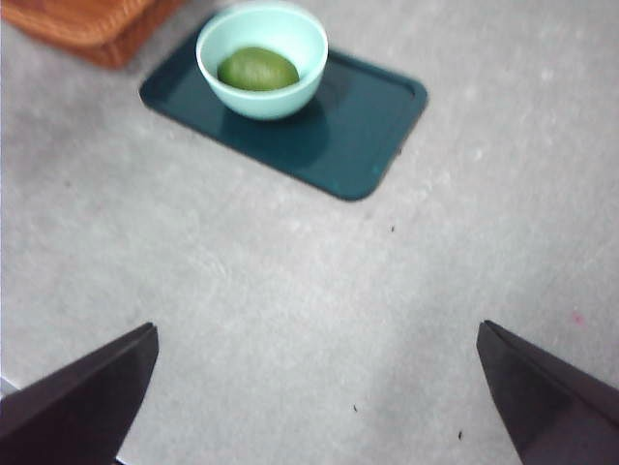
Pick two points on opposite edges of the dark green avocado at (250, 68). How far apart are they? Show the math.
Real span ≈ 7.4 cm
Endpoints: (218, 68), (296, 68)
Apparent span = 296 - 218 = 78 px
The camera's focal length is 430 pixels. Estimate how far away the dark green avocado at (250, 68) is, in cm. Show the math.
Distance = focal length × real span / apparent span = 430 × 7.4 / 78 = 40.8 cm
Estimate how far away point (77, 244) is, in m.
0.374
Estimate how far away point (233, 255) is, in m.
0.370
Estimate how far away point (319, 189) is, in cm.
40.0
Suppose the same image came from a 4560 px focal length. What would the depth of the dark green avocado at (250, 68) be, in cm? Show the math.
Distance = focal length × real span / apparent span = 4560 × 7.4 / 78 = 432.6 cm
